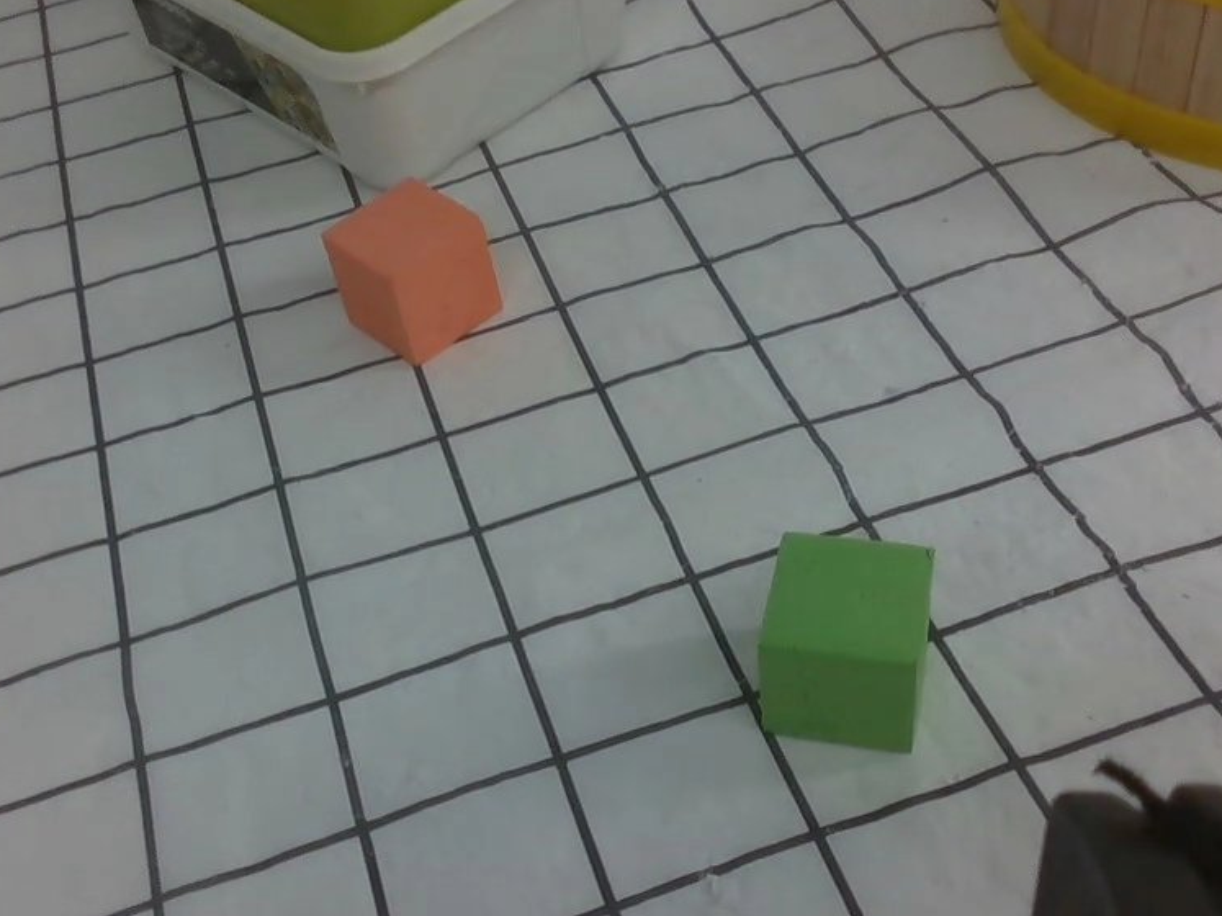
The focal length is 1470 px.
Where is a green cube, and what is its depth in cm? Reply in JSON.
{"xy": [843, 642], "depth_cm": 32.0}
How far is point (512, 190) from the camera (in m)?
0.51
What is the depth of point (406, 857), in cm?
33.8
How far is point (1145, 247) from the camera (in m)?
0.45
